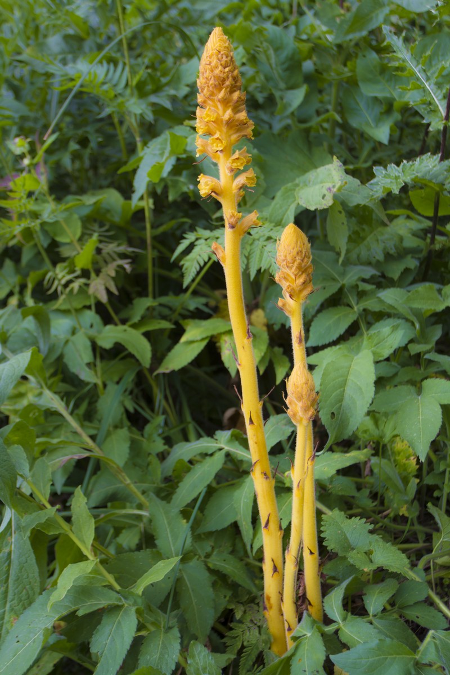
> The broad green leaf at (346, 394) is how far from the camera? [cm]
About 56.6 cm from the camera.
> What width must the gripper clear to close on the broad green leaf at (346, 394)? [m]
Just about 0.035 m.
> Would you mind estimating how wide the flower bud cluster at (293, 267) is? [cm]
Around 1.8 cm, I'd say.
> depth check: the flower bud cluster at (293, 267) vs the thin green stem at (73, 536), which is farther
That's the thin green stem.
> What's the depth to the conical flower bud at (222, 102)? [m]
Looks like 0.472 m.
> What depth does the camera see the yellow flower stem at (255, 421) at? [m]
I'd say 0.507 m.
